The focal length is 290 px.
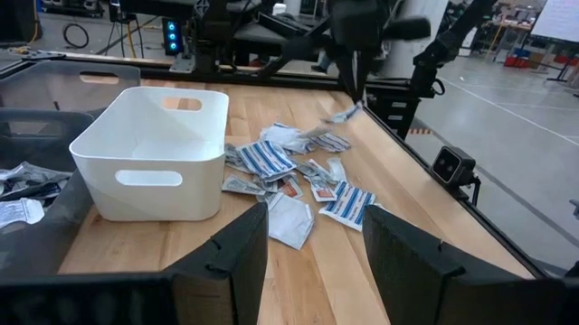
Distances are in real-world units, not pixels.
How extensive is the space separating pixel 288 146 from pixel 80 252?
0.303 m

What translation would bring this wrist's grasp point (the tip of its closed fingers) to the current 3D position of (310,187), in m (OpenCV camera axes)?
(0.015, 0.011, 0.284)

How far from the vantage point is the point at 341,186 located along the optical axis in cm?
39.5

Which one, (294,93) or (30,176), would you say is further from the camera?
(294,93)

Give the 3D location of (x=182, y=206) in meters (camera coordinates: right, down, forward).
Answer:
(-0.109, 0.041, 0.291)

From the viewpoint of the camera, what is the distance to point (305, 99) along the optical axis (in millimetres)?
682

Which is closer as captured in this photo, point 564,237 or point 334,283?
point 334,283

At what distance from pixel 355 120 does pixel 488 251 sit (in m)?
0.345

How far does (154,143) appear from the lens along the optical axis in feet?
1.389

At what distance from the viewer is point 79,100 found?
19.01 inches

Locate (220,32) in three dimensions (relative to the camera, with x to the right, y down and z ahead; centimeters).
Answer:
(-16.5, -30.7, 67.2)

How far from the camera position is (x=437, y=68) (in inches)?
33.28

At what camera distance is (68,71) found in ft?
1.536

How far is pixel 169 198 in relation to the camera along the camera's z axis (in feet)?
0.927

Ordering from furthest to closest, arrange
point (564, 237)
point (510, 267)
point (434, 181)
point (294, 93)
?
point (564, 237) → point (294, 93) → point (434, 181) → point (510, 267)

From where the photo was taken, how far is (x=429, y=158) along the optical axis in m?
0.492

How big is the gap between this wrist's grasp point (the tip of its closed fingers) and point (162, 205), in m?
0.225

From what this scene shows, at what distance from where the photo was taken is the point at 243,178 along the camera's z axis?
0.390m

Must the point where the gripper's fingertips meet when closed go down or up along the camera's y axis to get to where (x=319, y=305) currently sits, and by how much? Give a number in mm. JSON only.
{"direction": "down", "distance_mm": 103}

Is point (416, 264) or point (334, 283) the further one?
point (334, 283)

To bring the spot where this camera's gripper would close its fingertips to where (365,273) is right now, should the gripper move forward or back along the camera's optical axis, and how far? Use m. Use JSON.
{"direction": "forward", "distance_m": 0.178}

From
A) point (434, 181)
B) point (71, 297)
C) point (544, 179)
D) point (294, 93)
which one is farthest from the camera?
point (544, 179)

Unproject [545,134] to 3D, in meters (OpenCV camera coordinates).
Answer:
(2.066, -0.246, 2.362)

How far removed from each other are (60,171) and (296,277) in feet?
0.944

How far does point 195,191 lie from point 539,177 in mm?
2356

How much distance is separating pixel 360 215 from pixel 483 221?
169 millimetres

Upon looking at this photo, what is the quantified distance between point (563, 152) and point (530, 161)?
14.40 inches
